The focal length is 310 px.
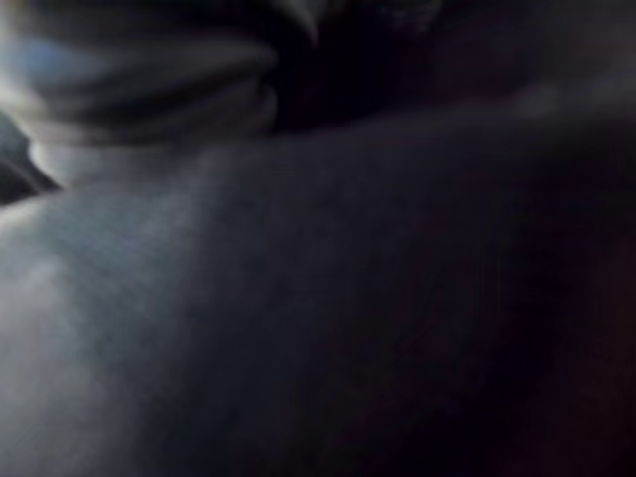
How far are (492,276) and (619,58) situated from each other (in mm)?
91

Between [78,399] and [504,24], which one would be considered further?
[504,24]

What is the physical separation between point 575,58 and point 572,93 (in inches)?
0.43

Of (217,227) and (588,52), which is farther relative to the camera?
(588,52)

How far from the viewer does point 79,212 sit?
0.202 ft

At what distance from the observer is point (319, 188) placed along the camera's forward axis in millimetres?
63

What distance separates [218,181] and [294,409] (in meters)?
0.046

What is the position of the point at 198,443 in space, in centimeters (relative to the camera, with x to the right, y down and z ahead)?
(-1.5, 2.8, 4.6)

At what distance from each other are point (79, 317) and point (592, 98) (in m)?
0.112

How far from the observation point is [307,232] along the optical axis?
0.199 feet

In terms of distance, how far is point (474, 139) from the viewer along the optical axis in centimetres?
6.5

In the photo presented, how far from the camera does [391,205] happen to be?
0.062 m

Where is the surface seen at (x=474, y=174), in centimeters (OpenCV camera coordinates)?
(3.4, -1.6, 6.3)

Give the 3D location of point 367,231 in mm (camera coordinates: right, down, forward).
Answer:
(12, -4, 60)

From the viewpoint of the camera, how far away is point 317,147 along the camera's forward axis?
6.6cm

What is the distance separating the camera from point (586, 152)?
60 millimetres

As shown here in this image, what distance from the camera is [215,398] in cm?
4.9

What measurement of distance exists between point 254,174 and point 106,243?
3.1 centimetres

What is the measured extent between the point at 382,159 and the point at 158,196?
0.046 meters

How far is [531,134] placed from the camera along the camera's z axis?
0.063 m

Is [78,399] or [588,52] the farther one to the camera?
[588,52]
